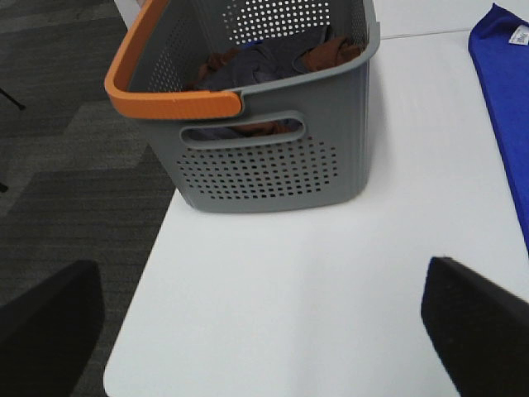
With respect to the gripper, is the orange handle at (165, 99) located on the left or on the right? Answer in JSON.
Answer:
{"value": "left"}
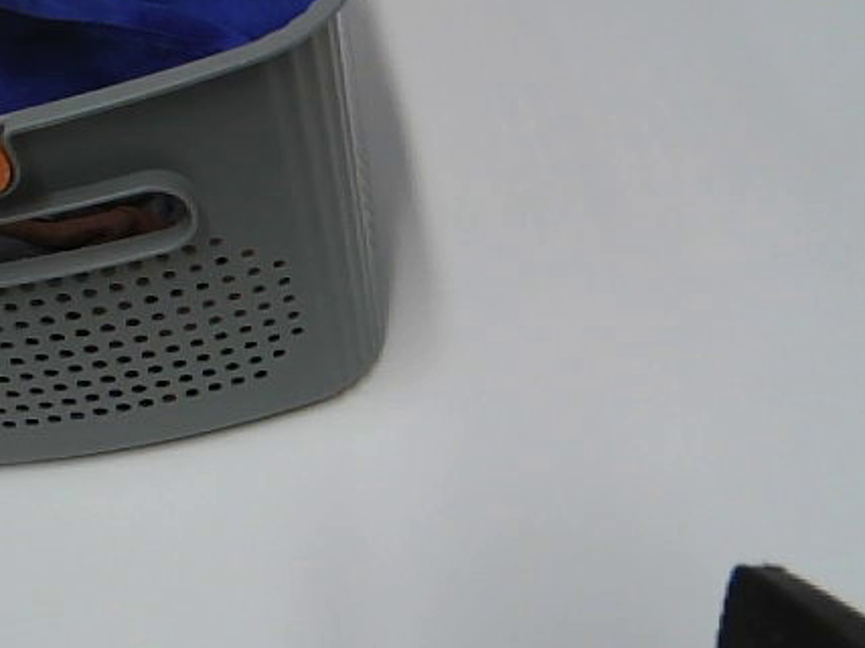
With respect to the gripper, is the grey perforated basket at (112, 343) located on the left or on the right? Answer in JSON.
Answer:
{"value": "left"}
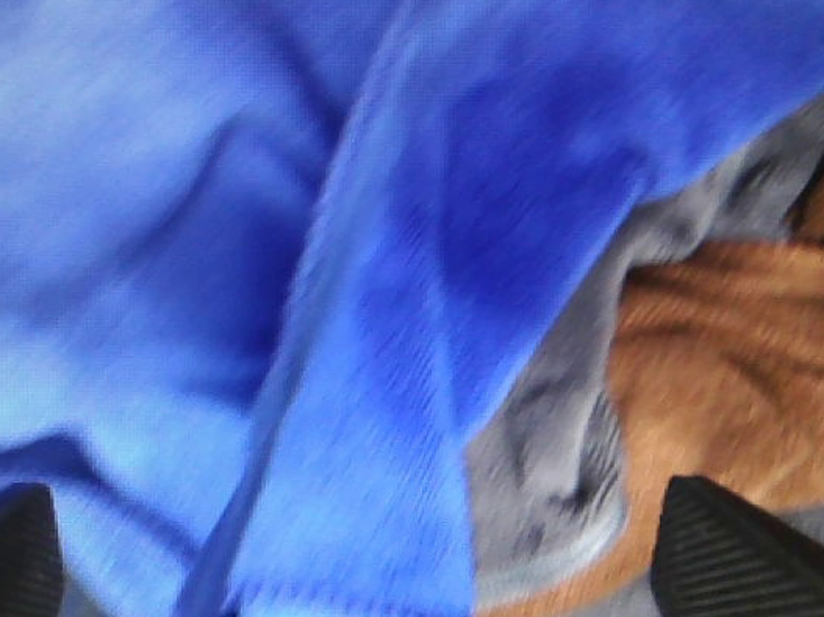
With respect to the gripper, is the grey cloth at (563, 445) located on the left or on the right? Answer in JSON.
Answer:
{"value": "right"}
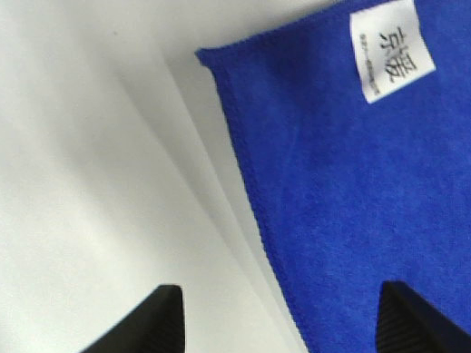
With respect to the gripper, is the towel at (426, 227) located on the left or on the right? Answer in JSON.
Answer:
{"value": "right"}
